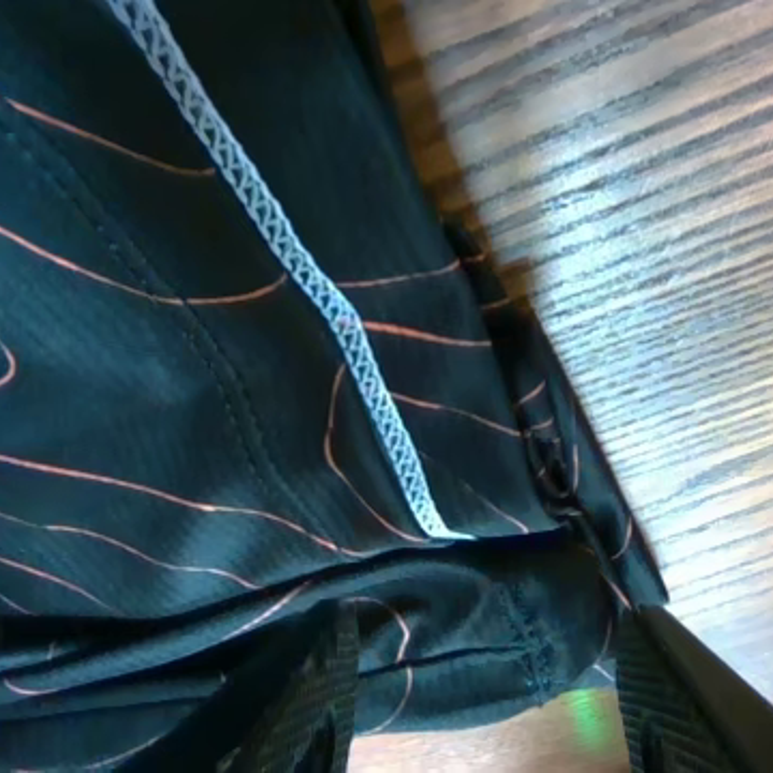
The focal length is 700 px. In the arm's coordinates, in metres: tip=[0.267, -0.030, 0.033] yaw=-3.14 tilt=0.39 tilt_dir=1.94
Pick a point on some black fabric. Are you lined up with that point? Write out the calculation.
Black fabric: at (93, 514)
Where the gripper would land: (463, 493)
Error right in the image ≈ -0.061 m
Error up in the image ≈ -0.005 m
Image right, in the arm's axes = (cos(yaw), sin(yaw)) = (cos(-3.14), sin(-3.14)) = (-1.000, -0.002)
Image up, in the arm's axes = (-sin(yaw), cos(yaw)) = (0.002, -1.000)
Move = error right · image right + error up · image up = -0.061 · (-1.000, -0.002) + (-0.005) · (0.002, -1.000) = (0.061, 0.005) m
Target = tip + move = (0.267, -0.030) + (0.061, 0.005) = (0.328, -0.025) m
Distance to move = √(0.061² + 0.005²) = 0.061 m
Lined up (within 0.02 m)? 0.061 ≥ 0.02, so no
